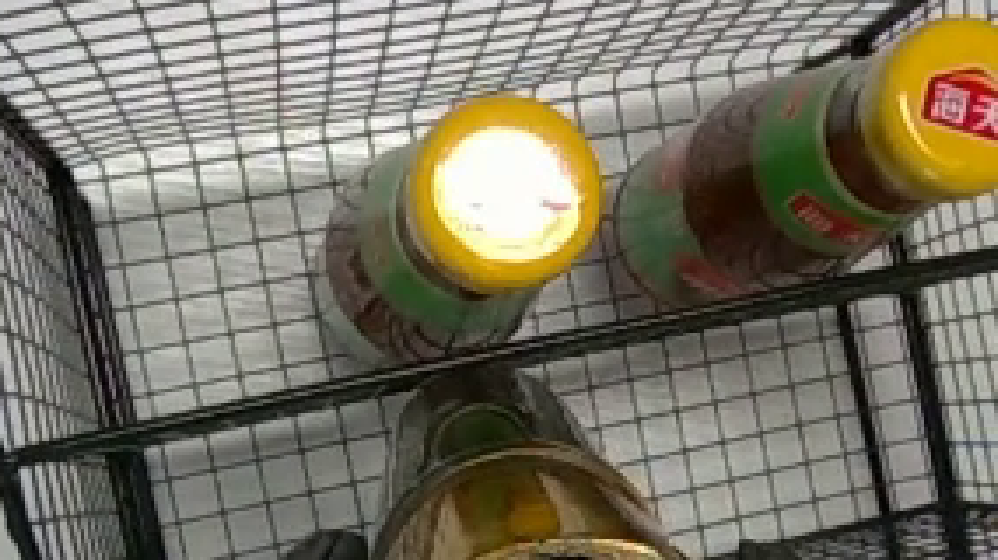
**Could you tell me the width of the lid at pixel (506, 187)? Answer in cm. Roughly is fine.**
3 centimetres

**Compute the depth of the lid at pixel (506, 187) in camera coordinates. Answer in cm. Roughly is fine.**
23 centimetres

